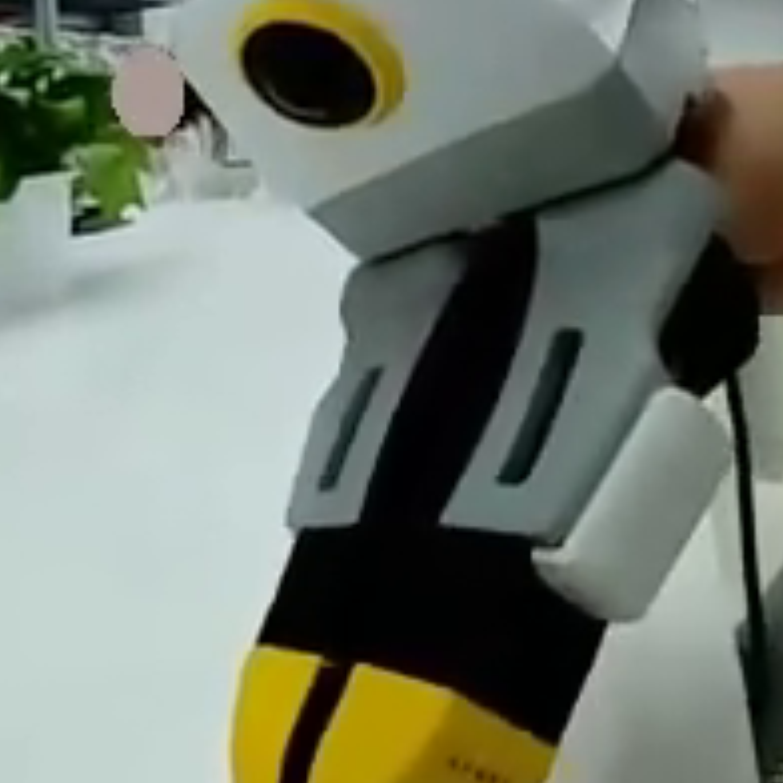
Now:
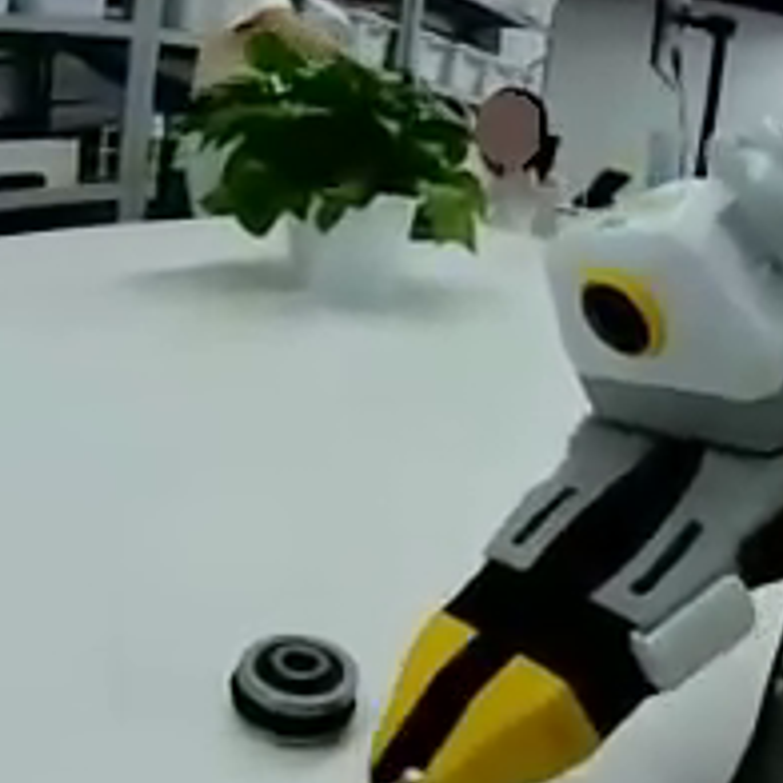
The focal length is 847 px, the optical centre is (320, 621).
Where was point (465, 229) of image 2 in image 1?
[130, 188]
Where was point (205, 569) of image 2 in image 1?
out of view
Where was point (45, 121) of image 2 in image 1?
out of view
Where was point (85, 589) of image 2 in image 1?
out of view
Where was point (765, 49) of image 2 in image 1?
out of view
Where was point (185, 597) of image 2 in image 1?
out of view
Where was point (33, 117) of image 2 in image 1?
out of view
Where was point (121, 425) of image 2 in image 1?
out of view
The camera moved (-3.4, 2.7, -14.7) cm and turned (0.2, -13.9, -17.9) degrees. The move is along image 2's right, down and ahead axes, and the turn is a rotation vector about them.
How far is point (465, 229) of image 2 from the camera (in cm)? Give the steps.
Match in image 1: (130, 188)
Lens distortion: too large to triangulate
Depth by eye ≈ 82.3 cm
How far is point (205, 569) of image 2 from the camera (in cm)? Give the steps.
Match in image 1: out of view, so can't triangulate
Depth by eye ≈ 37.7 cm
